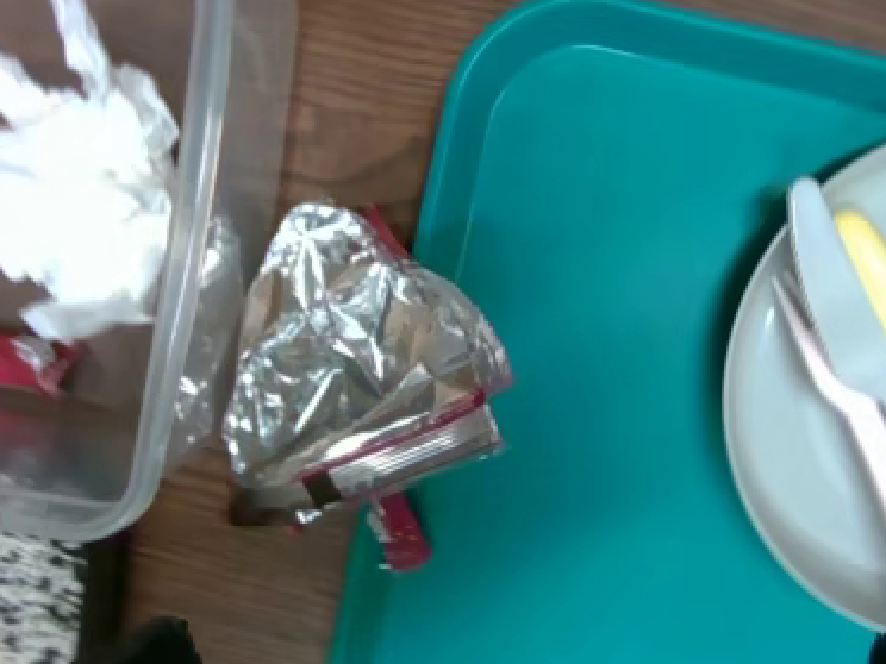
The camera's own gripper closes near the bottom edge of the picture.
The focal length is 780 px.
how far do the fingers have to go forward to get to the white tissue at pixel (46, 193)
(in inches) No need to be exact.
7 in
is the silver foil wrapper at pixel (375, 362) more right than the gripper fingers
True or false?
false
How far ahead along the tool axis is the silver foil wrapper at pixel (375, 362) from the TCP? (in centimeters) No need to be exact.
16 cm
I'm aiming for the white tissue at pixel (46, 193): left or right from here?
left
